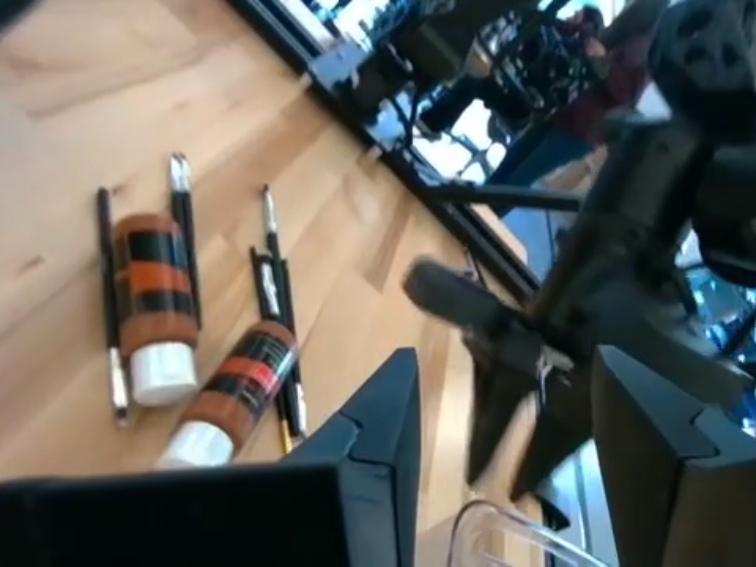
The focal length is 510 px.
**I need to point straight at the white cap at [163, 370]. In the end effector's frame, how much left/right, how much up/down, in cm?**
15 cm to the left, 6 cm down.

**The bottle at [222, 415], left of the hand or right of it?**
Left.

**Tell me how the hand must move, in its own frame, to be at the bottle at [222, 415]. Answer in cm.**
12 cm to the left, 9 cm down, 11 cm forward.

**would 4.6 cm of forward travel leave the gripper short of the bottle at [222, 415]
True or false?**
True.

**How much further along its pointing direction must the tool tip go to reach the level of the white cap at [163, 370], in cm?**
~11 cm.

